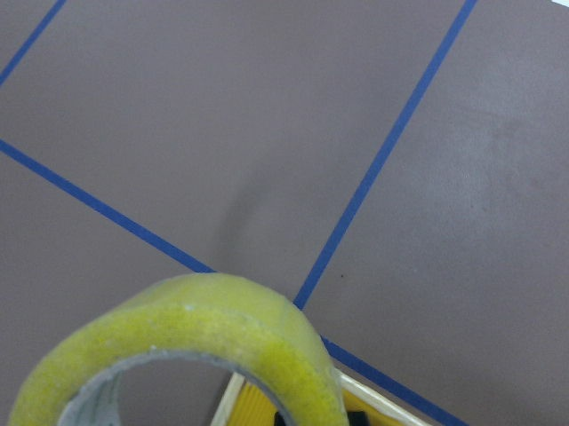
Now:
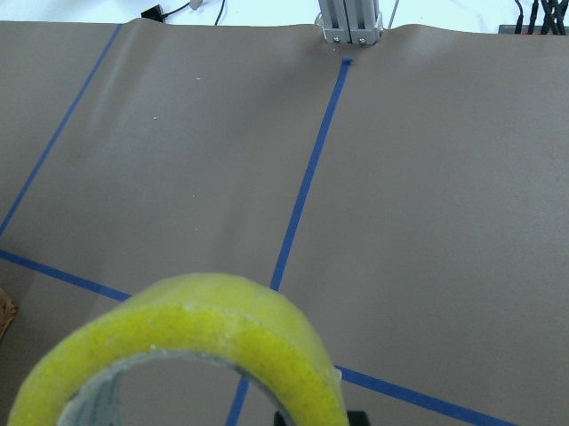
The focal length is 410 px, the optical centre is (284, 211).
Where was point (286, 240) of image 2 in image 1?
[28, 45]
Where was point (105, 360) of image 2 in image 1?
moved
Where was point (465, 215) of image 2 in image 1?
[179, 56]
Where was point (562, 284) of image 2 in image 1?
[222, 126]
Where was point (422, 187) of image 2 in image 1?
[158, 26]
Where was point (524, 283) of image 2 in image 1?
[195, 120]
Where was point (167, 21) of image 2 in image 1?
out of view
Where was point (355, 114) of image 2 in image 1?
out of view
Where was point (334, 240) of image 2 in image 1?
[67, 54]
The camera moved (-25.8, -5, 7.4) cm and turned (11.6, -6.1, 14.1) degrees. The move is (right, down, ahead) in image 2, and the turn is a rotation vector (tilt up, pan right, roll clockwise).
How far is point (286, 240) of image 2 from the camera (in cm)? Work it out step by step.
Match in image 1: (28, 45)
Lens distortion: small
Without the rotation = (28, 45) rotated by (-11.6, 6.1, -14.1) degrees = (75, 196)
Shift in x = 75 - 286 = -211 px
Pixels from centre = 75 - 284 = -209 px
Depth = (focal length * move right - pixels from centre * move ahead) / shift = (410 * (-25.8) - (-209) * 7.4) / (-211) = (-10578 - (-1546.6)) / (-211) = -9031.4 / (-211) = 42.8 cm
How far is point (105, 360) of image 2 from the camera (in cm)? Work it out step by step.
Match in image 1: it moved, so can't triangulate
Depth by eye ~ 12.0 cm
